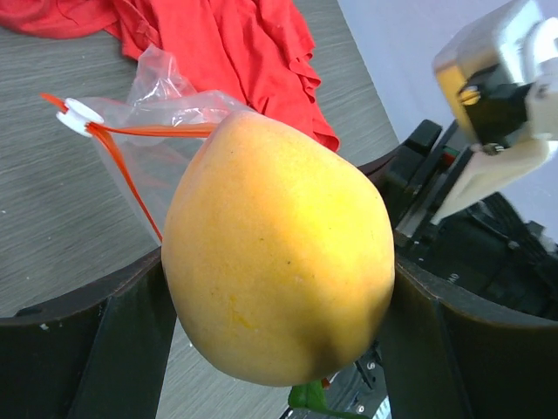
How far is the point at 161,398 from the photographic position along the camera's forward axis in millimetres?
296

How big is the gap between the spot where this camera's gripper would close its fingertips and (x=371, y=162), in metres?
0.089

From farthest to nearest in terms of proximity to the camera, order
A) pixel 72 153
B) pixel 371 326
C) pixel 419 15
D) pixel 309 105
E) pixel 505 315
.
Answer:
pixel 419 15
pixel 309 105
pixel 72 153
pixel 371 326
pixel 505 315

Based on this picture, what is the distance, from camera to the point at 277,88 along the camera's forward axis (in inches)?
17.05

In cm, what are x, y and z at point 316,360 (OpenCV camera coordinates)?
(1.0, 4.2, 9.5)

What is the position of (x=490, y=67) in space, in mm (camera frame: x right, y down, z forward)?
(64, -43, 102)

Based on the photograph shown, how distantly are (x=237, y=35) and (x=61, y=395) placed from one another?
42.5cm

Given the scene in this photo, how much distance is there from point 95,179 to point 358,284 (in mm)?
280

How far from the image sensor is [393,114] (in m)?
0.661

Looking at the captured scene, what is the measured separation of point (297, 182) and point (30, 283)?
0.261 m

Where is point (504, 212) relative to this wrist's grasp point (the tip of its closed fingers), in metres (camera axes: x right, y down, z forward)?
(0.104, -0.016, 0.004)

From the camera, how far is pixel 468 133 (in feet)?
0.387

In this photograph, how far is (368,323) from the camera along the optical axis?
9.8cm

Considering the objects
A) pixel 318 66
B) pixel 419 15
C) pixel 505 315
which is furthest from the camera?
pixel 419 15

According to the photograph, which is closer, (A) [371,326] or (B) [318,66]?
(A) [371,326]

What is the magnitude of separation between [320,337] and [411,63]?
649 millimetres

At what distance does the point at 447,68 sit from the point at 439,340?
83 millimetres

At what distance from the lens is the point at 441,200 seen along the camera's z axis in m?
0.141

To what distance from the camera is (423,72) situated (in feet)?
2.008

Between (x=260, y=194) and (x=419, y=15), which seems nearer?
(x=260, y=194)

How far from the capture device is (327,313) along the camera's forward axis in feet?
0.294

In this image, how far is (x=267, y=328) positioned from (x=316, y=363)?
19mm

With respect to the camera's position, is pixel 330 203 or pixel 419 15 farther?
pixel 419 15

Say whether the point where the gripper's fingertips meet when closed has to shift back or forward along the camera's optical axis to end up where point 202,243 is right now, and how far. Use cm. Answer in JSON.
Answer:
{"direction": "back", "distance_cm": 5.7}

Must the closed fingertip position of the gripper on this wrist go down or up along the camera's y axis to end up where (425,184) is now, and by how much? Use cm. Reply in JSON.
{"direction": "up", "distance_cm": 2.9}

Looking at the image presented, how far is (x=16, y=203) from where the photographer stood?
260mm

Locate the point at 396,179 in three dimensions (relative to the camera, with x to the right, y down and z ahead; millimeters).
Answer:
(51, -14, 148)
